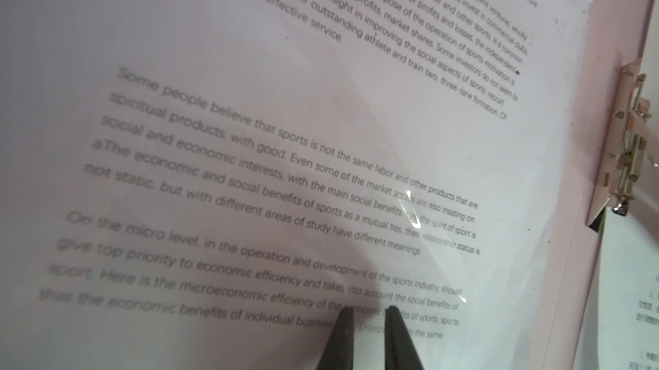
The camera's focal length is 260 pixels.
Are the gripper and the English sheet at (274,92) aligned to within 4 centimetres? nope
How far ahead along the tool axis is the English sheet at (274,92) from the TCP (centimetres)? approx. 3.3 centimetres
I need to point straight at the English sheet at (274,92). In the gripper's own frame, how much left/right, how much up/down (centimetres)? left by 3.1 centimetres, up by 7.3 centimetres
